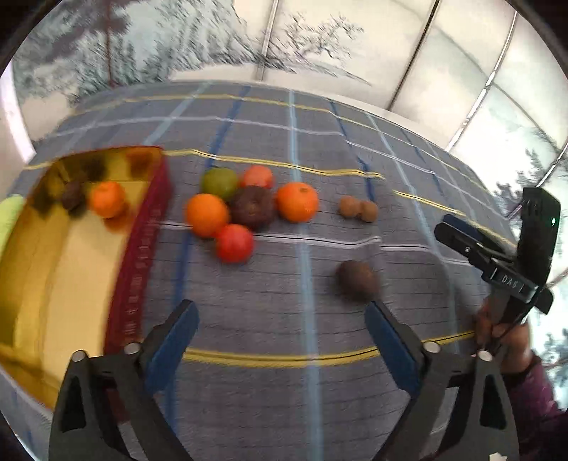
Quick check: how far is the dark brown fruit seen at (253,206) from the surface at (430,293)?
8.4 in
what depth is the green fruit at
7.4 in
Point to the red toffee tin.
red toffee tin not visible
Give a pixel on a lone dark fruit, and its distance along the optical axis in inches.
(357,280), 6.5 in
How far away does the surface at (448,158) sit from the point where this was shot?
19.3 in
